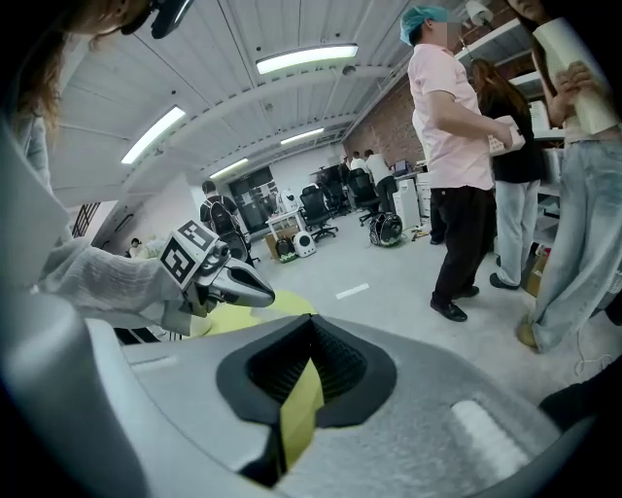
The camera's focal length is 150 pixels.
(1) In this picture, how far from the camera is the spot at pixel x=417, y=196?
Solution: 2.03 m
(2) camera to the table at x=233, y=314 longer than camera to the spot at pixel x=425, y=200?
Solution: no
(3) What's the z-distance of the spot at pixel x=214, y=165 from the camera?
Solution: 3.48 m
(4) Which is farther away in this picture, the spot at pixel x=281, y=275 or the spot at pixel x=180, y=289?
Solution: the spot at pixel x=281, y=275
